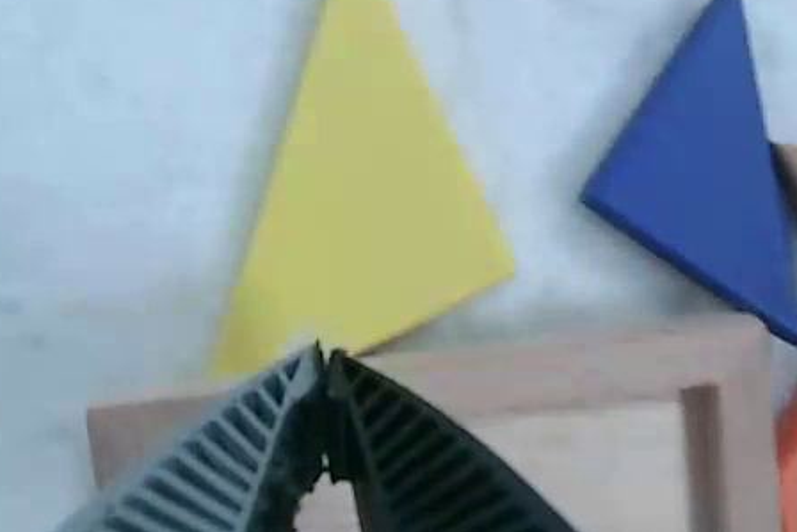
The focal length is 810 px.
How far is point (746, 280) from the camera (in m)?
0.147
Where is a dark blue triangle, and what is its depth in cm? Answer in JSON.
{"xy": [685, 184], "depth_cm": 14.5}
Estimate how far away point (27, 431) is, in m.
0.157
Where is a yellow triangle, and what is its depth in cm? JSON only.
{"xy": [378, 233], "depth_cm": 14.7}
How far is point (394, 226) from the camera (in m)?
0.147
